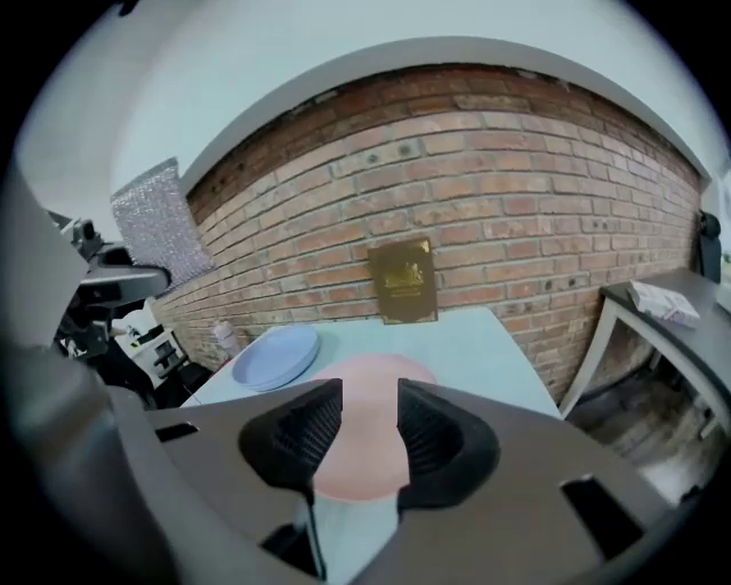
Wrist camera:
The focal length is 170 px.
What's the as-the-crow-flies distance from the surface at (447, 297) to the surface at (467, 254)? A rough figure will do.

0.13 m

Is the surface at (523, 207) nearer the camera than the surface at (511, 391), or is it the reverse?

The surface at (511, 391)

Which one is closer to the lens, the surface at (273, 282) or the surface at (467, 254), in this image?

The surface at (467, 254)

Which one is closer to the lens, the surface at (457, 333) or the surface at (447, 297), in this image?

The surface at (457, 333)

What's the length of the vector from the surface at (511, 391) to the surface at (523, 207)? A rough figure will do.

0.44 m

What's the straight distance from the surface at (457, 333) over to the surface at (313, 320)? A rough figure will do.

0.47 m

From this vantage point, how far off is the surface at (313, 320)? A rough figure will do.

0.61 m

